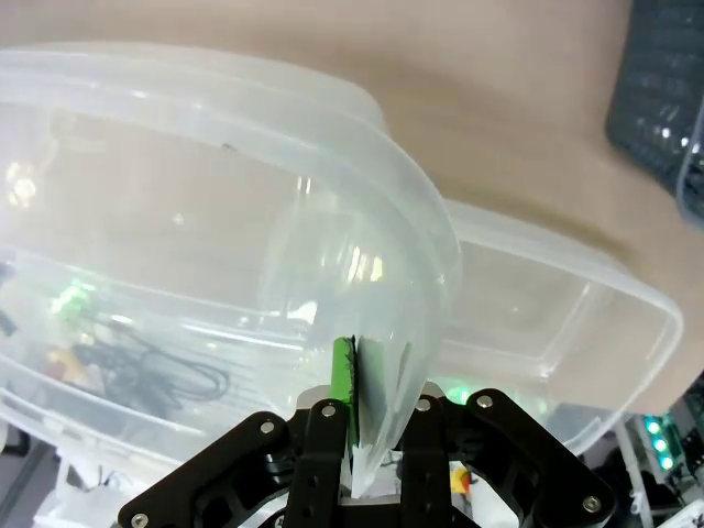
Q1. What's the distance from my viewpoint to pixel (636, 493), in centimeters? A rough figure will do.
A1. 110

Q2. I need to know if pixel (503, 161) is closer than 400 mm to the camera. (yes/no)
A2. yes

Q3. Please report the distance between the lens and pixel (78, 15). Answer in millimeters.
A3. 250

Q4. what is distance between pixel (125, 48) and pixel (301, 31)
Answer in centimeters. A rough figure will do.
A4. 16

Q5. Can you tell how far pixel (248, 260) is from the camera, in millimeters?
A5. 328

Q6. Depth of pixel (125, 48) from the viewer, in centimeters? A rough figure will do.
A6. 27

